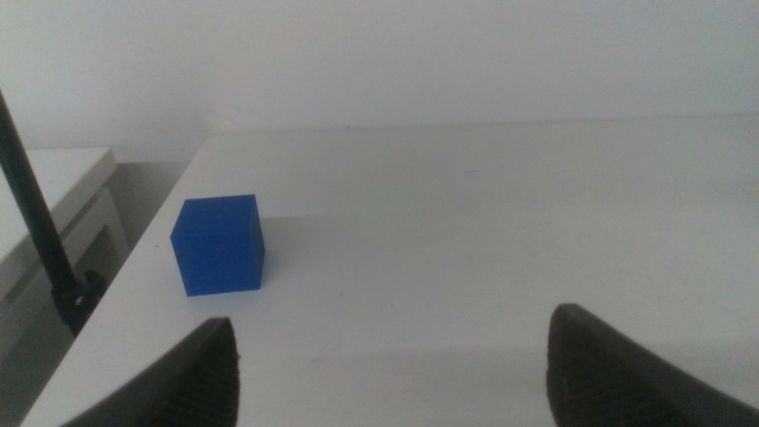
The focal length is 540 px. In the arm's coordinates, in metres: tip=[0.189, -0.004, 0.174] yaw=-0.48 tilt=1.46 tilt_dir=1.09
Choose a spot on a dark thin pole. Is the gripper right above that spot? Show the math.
Dark thin pole: at (17, 167)
Spot straight below the gripper: below the image
Offset right in the image: about -0.290 m
Offset up in the image: about 0.308 m
Image right, in the arm's axes = (cos(yaw), sin(yaw)) = (cos(-0.48), sin(-0.48)) = (0.887, -0.462)
Image up, in the arm's axes = (-sin(yaw), cos(yaw)) = (0.462, 0.887)
Move = offset right * image right + offset up * image up = -0.290 * (0.887, -0.462) + 0.308 * (0.462, 0.887) = (-0.115, 0.407) m
New position = tip + move = (0.189, -0.004) + (-0.115, 0.407) = (0.074, 0.403) m
Length of the move = sqrt((-0.115)^2 + 0.407^2) = 0.423 m
Lined up (within 0.02 m)? 0.423 >= 0.02, so no
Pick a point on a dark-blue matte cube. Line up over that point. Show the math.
Dark-blue matte cube: at (217, 236)
Spot straight below the gripper: below the image
Offset right in the image: about -0.115 m
Offset up in the image: about 0.222 m
Image right, in the arm's axes = (cos(yaw), sin(yaw)) = (cos(-0.48), sin(-0.48)) = (0.887, -0.462)
Image up, in the arm's axes = (-sin(yaw), cos(yaw)) = (0.462, 0.887)
Move = offset right * image right + offset up * image up = -0.115 * (0.887, -0.462) + 0.222 * (0.462, 0.887) = (0.001, 0.250) m
New position = tip + move = (0.189, -0.004) + (0.001, 0.250) = (0.190, 0.246) m
Length of the move = sqrt(0.001^2 + 0.250^2) = 0.250 m
Already lined up (within 0.02 m)? 0.250 >= 0.02, so no
